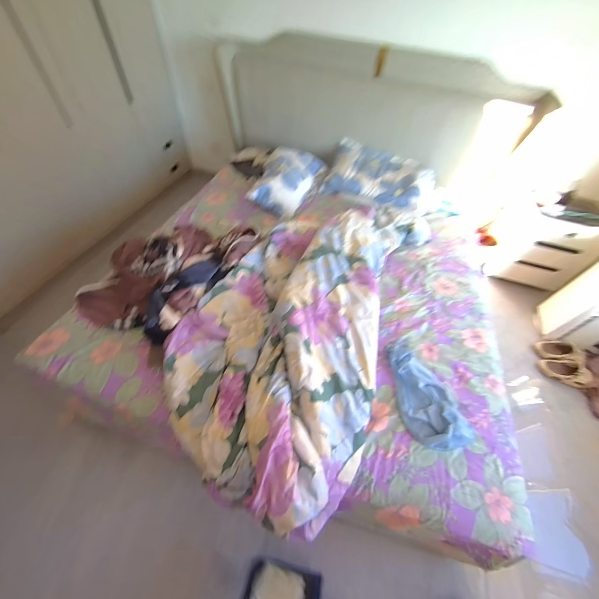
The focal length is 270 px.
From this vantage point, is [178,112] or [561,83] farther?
[178,112]

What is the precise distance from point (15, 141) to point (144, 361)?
1.31 metres

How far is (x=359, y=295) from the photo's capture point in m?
1.08

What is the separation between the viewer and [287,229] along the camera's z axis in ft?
4.21

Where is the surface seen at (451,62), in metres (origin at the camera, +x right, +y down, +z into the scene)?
(0.852, -1.332, 1.497)

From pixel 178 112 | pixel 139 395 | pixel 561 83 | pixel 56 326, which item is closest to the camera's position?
pixel 139 395

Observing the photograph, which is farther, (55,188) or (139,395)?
(55,188)

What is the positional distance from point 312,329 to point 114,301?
2.679 feet

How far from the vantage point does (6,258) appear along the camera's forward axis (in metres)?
1.43

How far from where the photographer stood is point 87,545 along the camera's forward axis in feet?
3.41

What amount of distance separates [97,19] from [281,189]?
1.29 m

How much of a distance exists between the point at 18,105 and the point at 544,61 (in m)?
2.72

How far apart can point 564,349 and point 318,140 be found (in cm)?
205.3

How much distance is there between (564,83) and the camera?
1462mm

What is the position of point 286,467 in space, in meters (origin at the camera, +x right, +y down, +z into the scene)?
(-0.030, 0.392, 0.621)

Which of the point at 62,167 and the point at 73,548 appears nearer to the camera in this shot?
the point at 73,548

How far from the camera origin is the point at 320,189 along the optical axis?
1778 millimetres

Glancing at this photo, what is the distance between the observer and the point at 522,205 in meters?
1.70

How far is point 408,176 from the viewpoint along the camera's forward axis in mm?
1670

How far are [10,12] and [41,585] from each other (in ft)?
7.40

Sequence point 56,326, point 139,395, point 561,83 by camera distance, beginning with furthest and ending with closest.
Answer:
point 561,83 > point 56,326 > point 139,395

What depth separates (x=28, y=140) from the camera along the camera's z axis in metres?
1.33

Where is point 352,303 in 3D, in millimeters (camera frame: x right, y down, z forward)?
(213, 18, 1071)
